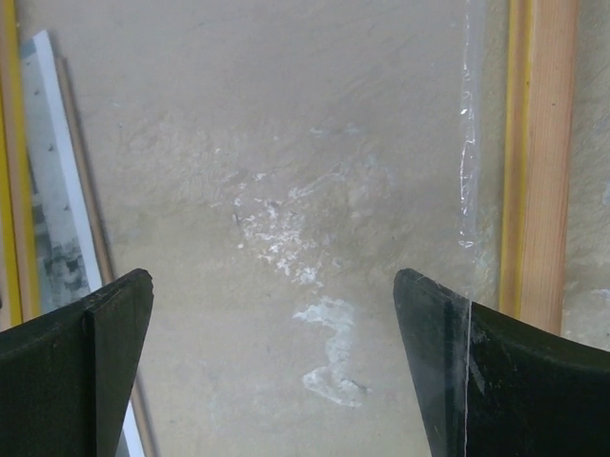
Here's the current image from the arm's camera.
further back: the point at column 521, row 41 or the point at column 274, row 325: the point at column 274, row 325
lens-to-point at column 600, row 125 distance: 172 mm
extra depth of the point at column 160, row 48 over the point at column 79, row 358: 146 mm
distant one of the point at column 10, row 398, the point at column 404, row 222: the point at column 404, row 222
